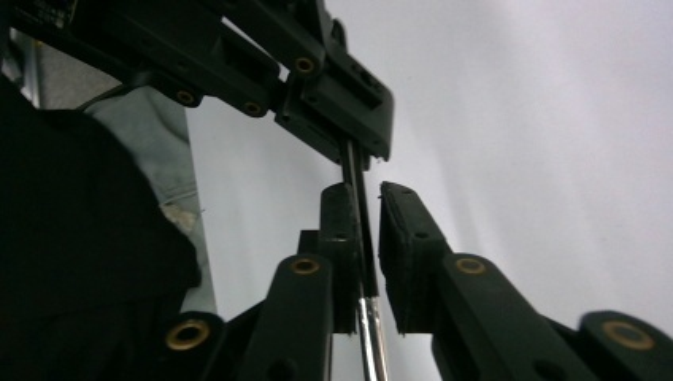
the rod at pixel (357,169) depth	11.5 cm
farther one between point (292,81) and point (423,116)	point (423,116)
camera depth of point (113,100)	34.2 cm
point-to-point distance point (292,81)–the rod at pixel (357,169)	3.5 cm
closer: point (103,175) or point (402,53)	point (402,53)
